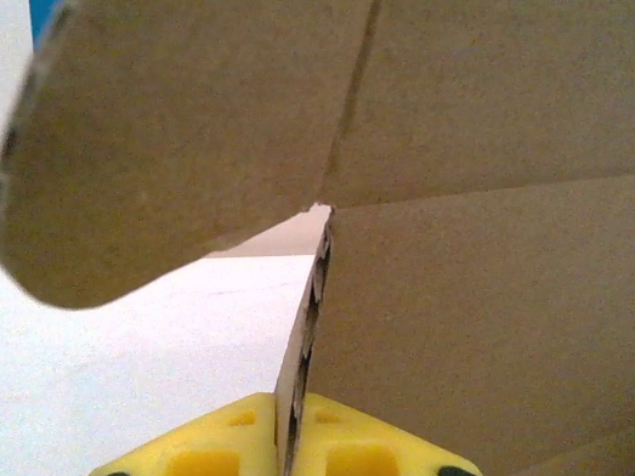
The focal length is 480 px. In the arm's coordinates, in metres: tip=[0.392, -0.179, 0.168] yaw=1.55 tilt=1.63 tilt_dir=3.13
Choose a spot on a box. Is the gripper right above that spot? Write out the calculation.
Box: pixel (466, 101)
Going straight down, the gripper lands at: (285, 418)
Gap right in the picture ≈ 0.024 m
Gap up in the picture ≈ 0.011 m
Picture right, in the arm's axes = (cos(yaw), sin(yaw)) = (cos(1.55), sin(1.55)) = (0.021, 1.000)
Picture up, in the arm's axes = (-sin(yaw), cos(yaw)) = (-1.000, 0.021)
Move = gap right × picture right + gap up × picture up = 0.024 × (0.021, 1.000) + 0.011 × (-1.000, 0.021) = (-0.010, 0.024) m
New position = tip + move = (0.392, -0.179) + (-0.010, 0.024) = (0.382, -0.155) m
Distance to move = √((-0.010)² + 0.024²) = 0.026 m
Lined up (within 0.02 m)? 0.026 ≥ 0.02, so no
